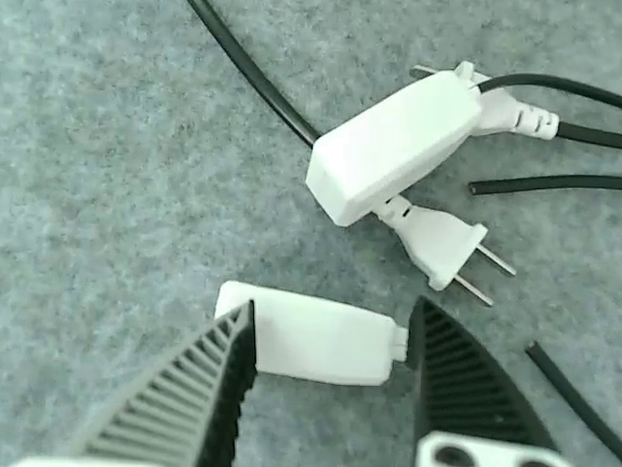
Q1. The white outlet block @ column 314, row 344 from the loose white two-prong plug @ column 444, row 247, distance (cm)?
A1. About 5.5 cm apart.

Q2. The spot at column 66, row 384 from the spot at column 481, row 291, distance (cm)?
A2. About 13.6 cm apart.

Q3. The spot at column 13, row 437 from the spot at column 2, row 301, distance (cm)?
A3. About 4.0 cm apart.

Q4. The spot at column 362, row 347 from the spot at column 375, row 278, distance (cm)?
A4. About 3.5 cm apart.

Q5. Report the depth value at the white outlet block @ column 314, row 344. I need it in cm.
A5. Somewhere near 13.0 cm.

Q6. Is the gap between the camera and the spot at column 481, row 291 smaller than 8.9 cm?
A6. no

